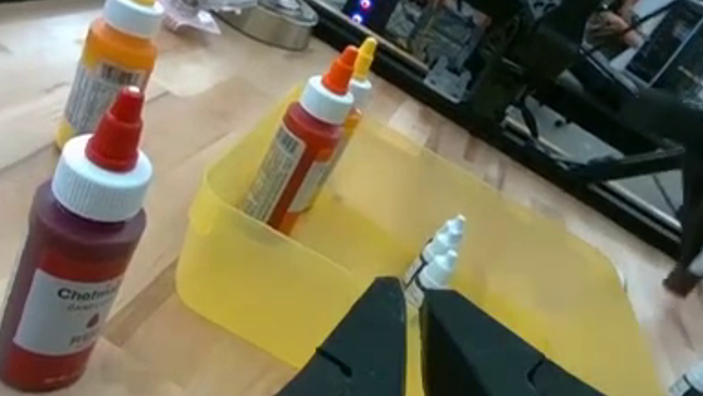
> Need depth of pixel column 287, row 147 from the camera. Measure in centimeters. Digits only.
34.1
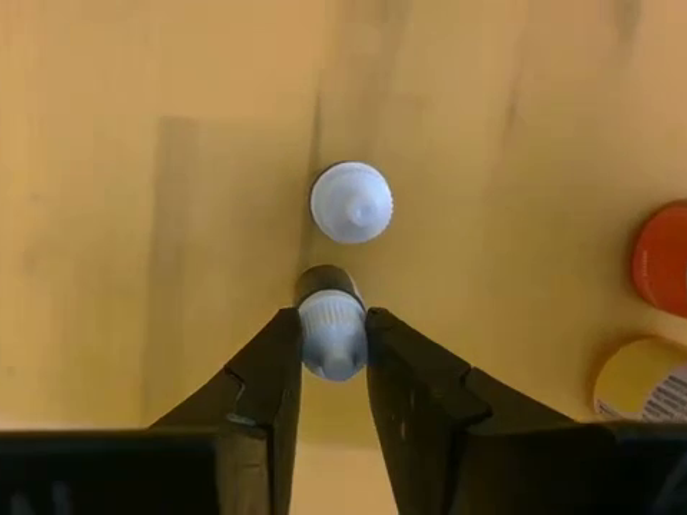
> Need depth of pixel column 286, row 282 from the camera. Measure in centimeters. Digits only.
14.0
